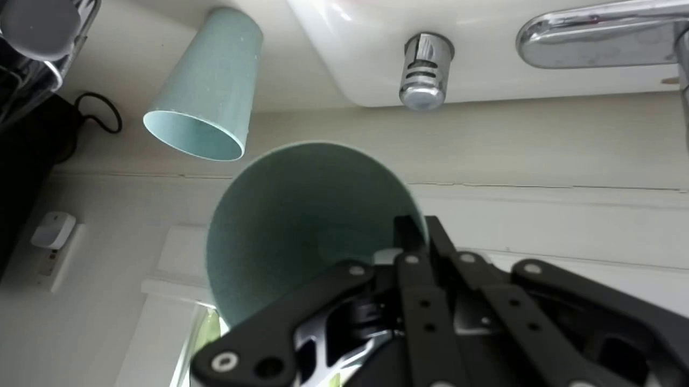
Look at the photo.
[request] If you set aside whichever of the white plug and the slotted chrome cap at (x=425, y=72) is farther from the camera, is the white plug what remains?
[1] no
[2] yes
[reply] 1
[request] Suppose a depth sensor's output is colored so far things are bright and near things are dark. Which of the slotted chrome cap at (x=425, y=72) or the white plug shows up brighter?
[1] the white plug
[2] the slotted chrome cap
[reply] 1
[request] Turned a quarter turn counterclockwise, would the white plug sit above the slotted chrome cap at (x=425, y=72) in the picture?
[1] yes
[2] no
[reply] 2
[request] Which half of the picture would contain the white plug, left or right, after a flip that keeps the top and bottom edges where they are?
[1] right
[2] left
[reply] 1
